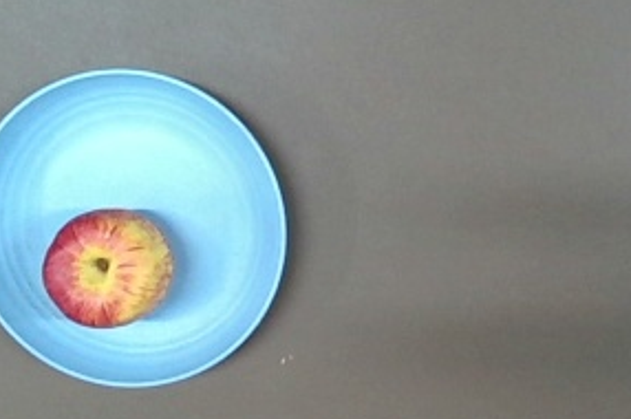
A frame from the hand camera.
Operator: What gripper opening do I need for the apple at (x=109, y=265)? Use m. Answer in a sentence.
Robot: In reality, the apple at (x=109, y=265) is 0.072 meters wide.
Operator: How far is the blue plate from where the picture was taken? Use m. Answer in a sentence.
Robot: The distance between the lens and the blue plate is 0.537 meters.
